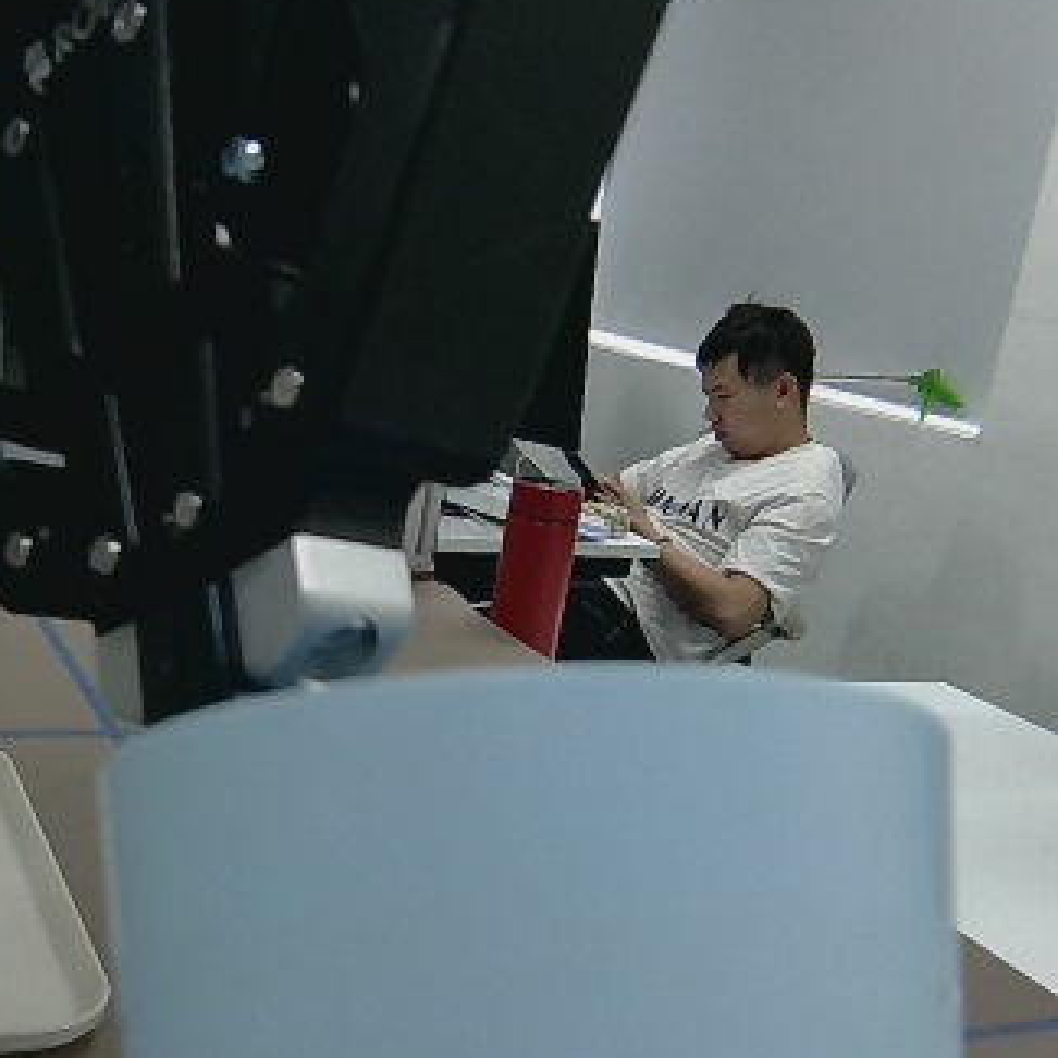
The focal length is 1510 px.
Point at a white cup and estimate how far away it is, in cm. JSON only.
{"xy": [543, 987], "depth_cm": 12.2}
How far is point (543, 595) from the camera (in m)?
1.328
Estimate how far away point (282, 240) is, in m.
0.172
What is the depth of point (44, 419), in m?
0.201
